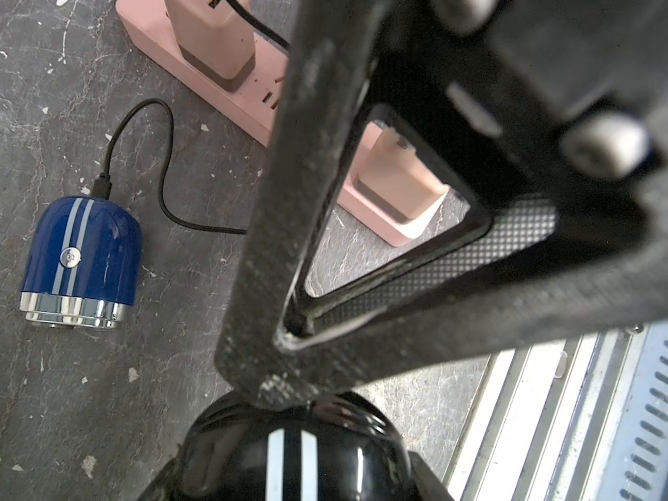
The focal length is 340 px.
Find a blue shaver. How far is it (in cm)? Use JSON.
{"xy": [88, 239], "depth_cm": 17.9}
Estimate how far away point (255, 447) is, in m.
0.07
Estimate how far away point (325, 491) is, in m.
0.06
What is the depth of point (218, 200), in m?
0.22
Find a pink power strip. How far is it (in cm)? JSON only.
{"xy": [248, 105], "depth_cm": 20.2}
